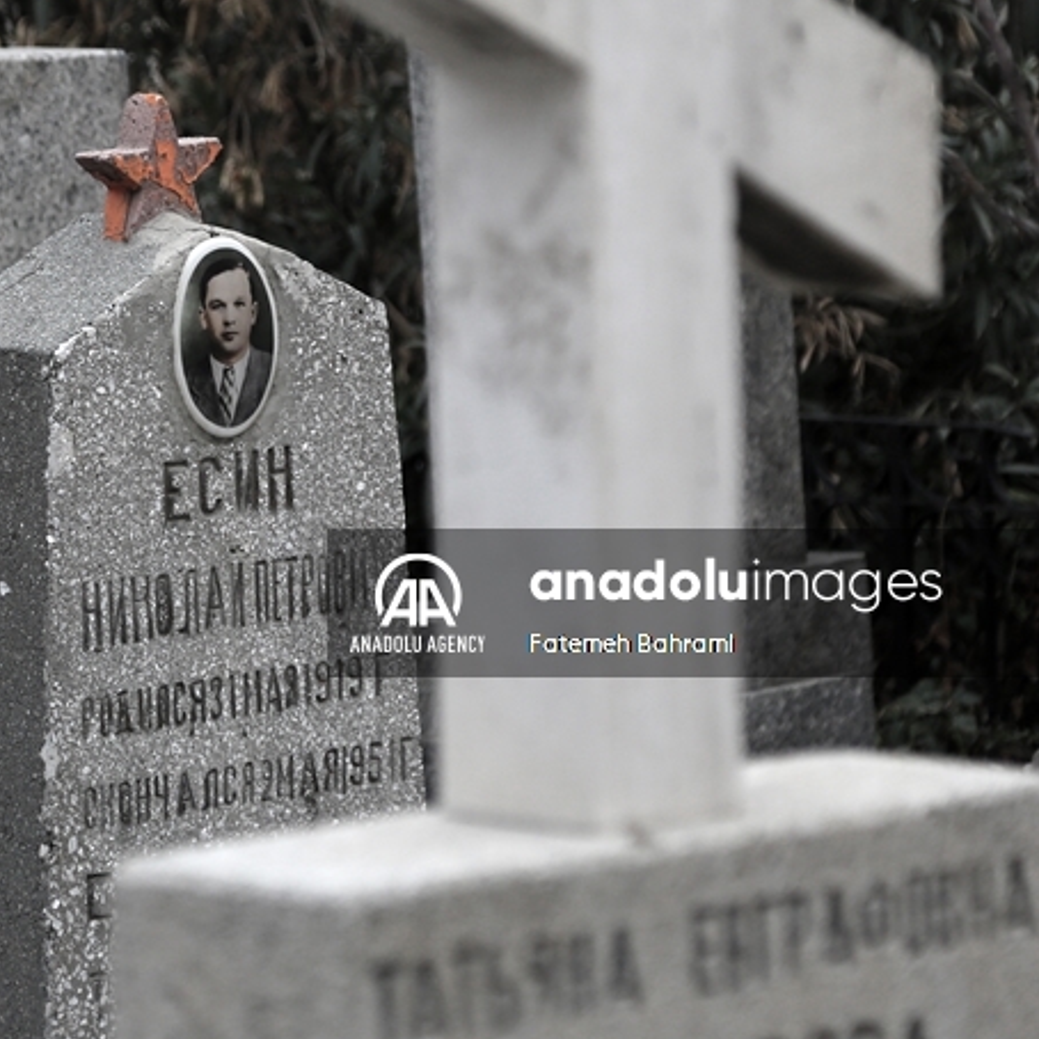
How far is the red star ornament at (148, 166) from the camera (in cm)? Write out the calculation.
Opposite edges: (132, 96), (132, 236)
Real size ≈ 23.6 cm
Size in the image = 236 - 96 = 140 px
Focal length ≈ 3300 px
Distance = focal length * real size / size in the image = 3300 * 23.6 / 140 = 556.3 cm
